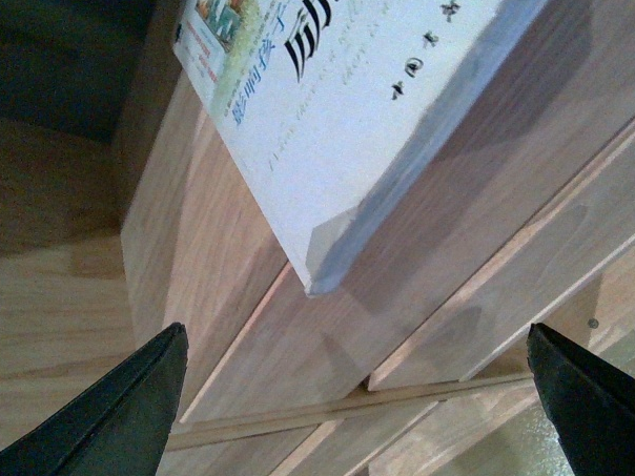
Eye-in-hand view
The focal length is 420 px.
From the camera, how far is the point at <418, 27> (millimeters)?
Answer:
The camera is 102 mm from the point at <418, 27>.
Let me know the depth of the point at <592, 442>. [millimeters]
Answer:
Estimated at 79 mm.
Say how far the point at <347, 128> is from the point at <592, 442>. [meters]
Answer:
I get 0.092 m.
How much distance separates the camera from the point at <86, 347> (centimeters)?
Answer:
Maybe 25.7 cm.
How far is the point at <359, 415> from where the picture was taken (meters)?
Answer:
0.368 m from the camera.
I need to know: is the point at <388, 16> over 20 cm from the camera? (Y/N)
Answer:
N
